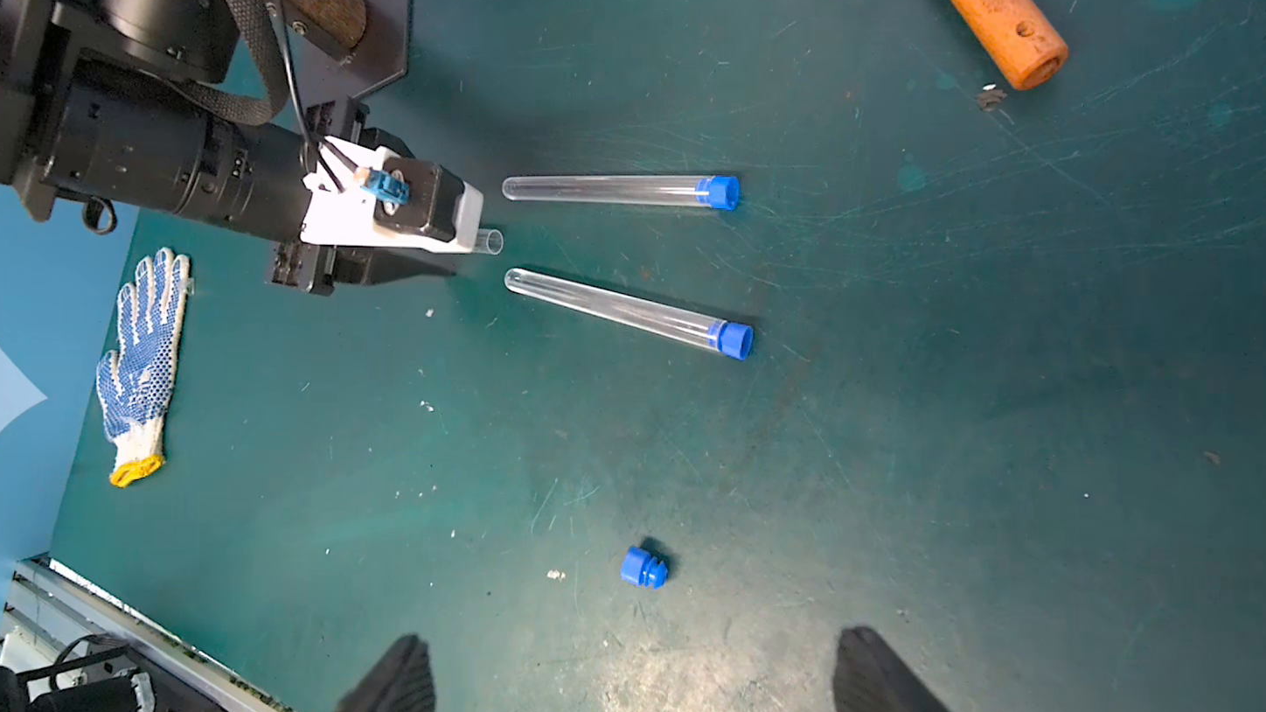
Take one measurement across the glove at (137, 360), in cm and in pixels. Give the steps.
True span ≈ 22.4 cm
Edges: (119, 487), (153, 255)
Span in the image = √((153 - 119)² + (487 - 255)²) = 234 px
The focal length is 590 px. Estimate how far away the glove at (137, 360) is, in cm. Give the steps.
Distance from the camera = focal length · true span / span in the image = 590 · 22.4 / 234 = 56.5 cm
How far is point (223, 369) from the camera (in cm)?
52.4
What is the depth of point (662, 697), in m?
0.283
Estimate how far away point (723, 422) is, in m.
0.295
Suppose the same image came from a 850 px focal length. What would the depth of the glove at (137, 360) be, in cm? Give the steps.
Distance from the camera = focal length · true span / span in the image = 850 · 22.4 / 234 = 81.4 cm
